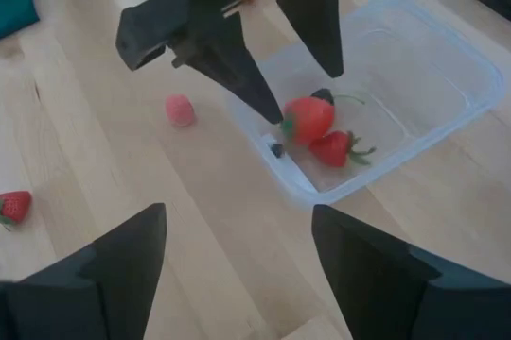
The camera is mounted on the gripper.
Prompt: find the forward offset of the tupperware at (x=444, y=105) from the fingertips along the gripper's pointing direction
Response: 17.1 centimetres

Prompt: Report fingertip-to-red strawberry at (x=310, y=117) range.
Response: 19.4 centimetres

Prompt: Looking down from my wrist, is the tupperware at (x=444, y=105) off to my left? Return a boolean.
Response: false

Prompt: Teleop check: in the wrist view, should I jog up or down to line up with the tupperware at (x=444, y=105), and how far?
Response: up by 1.6 centimetres

